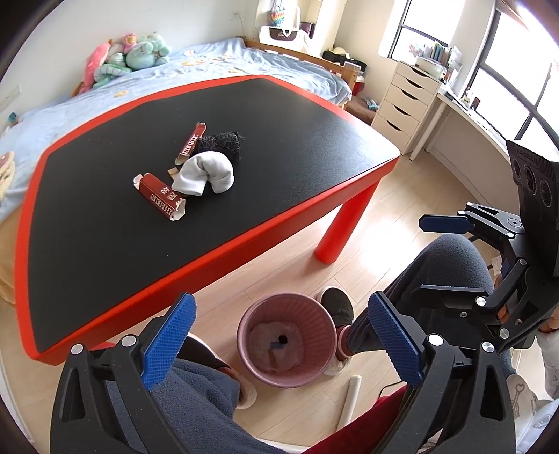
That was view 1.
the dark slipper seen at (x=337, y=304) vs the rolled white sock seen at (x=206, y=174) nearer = rolled white sock
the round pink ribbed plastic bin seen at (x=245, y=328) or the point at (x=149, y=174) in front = point at (x=149, y=174)
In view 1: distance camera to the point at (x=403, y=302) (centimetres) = 27.7
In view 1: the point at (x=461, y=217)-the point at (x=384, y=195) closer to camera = point at (x=461, y=217)
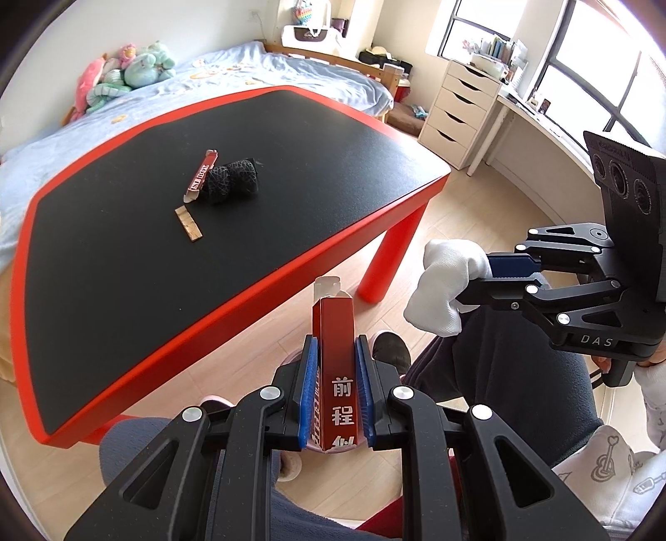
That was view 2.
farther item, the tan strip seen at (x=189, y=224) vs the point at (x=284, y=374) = tan strip seen at (x=189, y=224)
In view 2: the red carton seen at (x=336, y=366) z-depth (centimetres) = 11.6
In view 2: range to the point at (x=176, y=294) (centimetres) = 19.1
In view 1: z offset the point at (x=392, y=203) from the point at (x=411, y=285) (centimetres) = 75.3
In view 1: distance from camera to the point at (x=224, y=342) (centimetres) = 55.7
